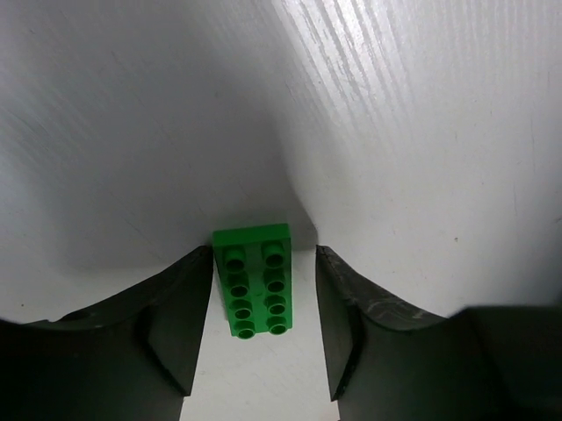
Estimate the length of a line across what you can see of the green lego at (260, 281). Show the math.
True span ≈ 3.1 cm
Edge pixels: (221, 286), (290, 278)
Apparent span = √((290 − 221)² + (286 − 278)²) = 69 px
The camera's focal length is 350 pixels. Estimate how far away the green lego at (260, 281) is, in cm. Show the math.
Depth = focal length × true span ÷ apparent span = 350 × 3.1 ÷ 69 = 15.7 cm
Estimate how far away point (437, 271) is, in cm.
18.0
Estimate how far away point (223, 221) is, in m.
0.143
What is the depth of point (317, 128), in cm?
12.3
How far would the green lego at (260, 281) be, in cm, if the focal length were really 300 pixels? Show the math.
Depth = focal length × true span ÷ apparent span = 300 × 3.1 ÷ 69 = 13.5 cm
